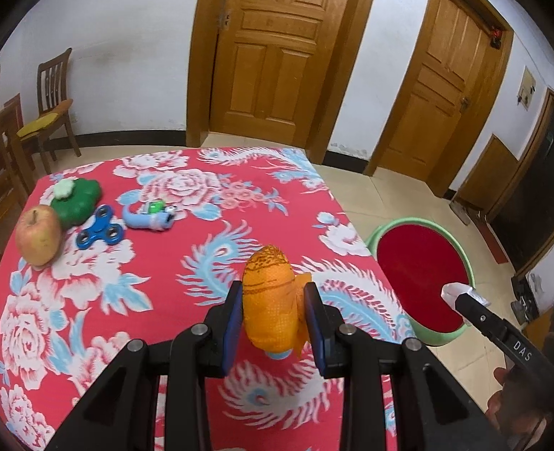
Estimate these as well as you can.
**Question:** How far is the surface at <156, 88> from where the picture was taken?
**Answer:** approximately 108 cm

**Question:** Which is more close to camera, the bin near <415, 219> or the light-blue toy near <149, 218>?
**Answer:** the light-blue toy

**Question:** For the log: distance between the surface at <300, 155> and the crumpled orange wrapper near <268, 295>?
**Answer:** approximately 36 cm

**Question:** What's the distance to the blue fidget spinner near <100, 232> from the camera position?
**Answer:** approximately 20 cm

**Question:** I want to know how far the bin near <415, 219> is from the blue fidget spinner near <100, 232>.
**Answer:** approximately 51 cm

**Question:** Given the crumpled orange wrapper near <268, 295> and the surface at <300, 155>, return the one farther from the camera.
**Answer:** the surface at <300, 155>

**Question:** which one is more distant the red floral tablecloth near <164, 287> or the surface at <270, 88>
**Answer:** the surface at <270, 88>

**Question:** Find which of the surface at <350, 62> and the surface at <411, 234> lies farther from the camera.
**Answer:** the surface at <350, 62>

